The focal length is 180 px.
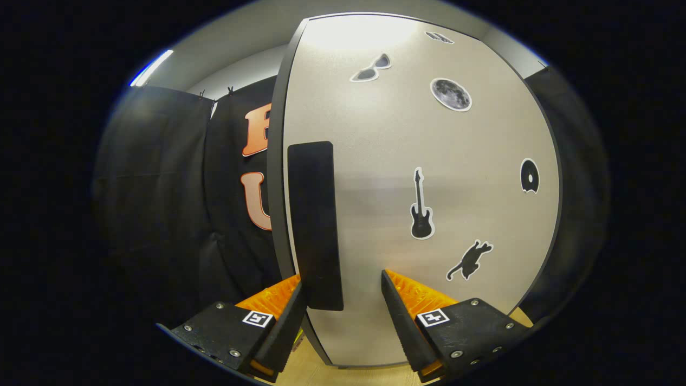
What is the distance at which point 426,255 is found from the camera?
0.13m

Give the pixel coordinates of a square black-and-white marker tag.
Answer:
(433,317)

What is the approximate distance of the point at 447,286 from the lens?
129mm

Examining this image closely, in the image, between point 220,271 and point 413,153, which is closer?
point 413,153

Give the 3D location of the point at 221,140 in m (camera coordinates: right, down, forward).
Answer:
(-0.676, -0.341, 0.780)

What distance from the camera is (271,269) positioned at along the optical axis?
2.577 ft

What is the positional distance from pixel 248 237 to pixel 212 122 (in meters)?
0.83

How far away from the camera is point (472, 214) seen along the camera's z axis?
0.13 meters

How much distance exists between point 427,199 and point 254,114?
933 mm

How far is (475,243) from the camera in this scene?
0.13 m

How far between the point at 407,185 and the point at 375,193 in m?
0.03

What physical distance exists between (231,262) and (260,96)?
103.4 cm

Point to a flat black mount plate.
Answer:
[472, 322]

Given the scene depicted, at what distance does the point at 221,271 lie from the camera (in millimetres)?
694

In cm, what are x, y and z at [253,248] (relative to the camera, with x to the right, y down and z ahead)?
(-45.9, 32.1, 78.8)

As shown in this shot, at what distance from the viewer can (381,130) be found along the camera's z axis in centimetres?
13.7

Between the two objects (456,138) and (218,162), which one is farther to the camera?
(218,162)

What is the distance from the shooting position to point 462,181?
0.421ft
